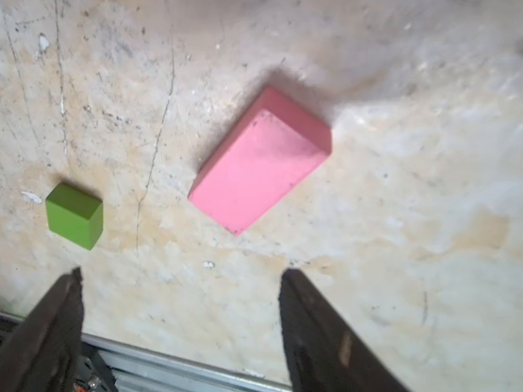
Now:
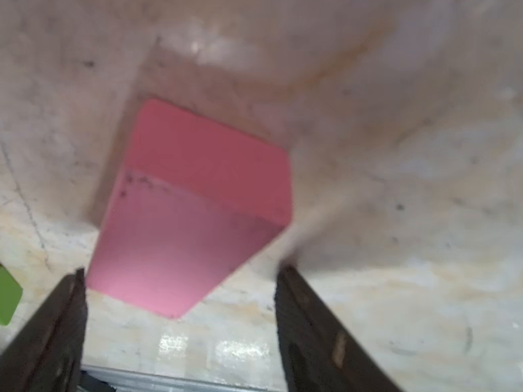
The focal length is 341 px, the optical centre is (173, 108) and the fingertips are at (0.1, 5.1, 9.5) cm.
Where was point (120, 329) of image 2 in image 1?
[162, 284]
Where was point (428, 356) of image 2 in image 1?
[398, 326]
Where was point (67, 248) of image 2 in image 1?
[164, 189]
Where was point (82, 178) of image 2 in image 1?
[205, 132]
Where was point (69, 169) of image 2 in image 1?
[200, 125]
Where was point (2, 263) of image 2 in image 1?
[103, 200]
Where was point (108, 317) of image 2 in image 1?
[159, 268]
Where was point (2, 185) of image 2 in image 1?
[149, 131]
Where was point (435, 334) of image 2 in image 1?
[403, 299]
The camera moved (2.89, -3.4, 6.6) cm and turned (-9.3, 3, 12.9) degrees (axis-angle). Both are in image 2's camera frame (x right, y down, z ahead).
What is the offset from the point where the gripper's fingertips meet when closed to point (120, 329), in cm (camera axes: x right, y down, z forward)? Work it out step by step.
Same point in image 1: (162, 284)
Lens distortion: small
With the camera's turn undone = (162, 284) rotated by (9.3, -3, -12.9) degrees = (177, 219)
Disparity in y = 219 - 329 = -110 px
Pixels from centre = 219 - 108 = 111 px
Depth = (focal length * move down - pixels from centre * move ahead) / disparity = (341 * (-3.4) - 111 * 6.6) / (-110) = (-1159.4 - 732.6) / (-110) = -1892 / (-110) = 17.2 cm
Right of the camera: about -2.7 cm
Down from the camera: about 10.4 cm
Offset = (right, down, depth) - fingertips = (-2.7, 10.4, 17.2) - (0.1, 5.1, 9.5) = (-2.8, 5.3, 7.7) cm
Between the fingers? no
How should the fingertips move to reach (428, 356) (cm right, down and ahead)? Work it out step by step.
Same point in image 1: (398, 326)
Lens distortion: small
With the camera's turn undone = (398, 326) rotated by (9.3, -3, -12.9) degrees = (391, 203)
Disparity in y = 203 - 356 = -153 px
Pixels from centre = 203 - 108 = 95 px
Depth = (focal length * move down - pixels from centre * move ahead) / disparity = (341 * (-3.4) - 95 * 6.6) / (-153) = (-1159.4 - 627) / (-153) = -1786.4 / (-153) = 11.7 cm
Right of the camera: about 8.8 cm
Down from the camera: about 8.0 cm
Offset = (right, down, depth) - fingertips = (8.8, 8.0, 11.7) - (0.1, 5.1, 9.5) = (8.7, 2.9, 2.2) cm
Between the fingers? no
